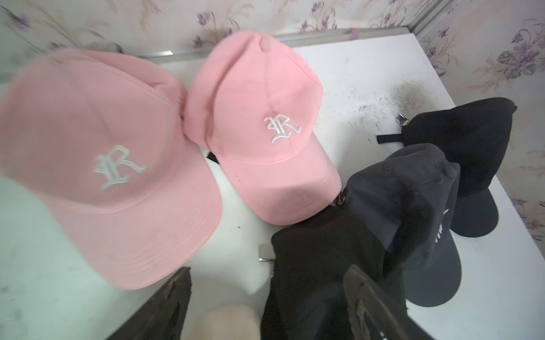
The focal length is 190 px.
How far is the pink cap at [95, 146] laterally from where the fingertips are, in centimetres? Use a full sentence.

To be in line with the pink cap at [95, 146], the fingertips should slide 18 centimetres left.

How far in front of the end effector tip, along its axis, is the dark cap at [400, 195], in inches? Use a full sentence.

Along the tool axis, the dark cap at [400, 195] sits beyond the tool tip by 6 inches.

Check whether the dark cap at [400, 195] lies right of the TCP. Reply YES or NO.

YES

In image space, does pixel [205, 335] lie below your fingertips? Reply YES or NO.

YES.

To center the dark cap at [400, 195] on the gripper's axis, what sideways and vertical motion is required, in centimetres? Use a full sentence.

The in-plane displacement from the gripper axis to the dark cap at [400, 195] amounts to 17 centimetres right and 5 centimetres down.

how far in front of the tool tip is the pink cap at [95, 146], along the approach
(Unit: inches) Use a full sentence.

The gripper's remaining advance to be level with the pink cap at [95, 146] is 5 inches.

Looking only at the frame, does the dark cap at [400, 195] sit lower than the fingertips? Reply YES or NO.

NO.

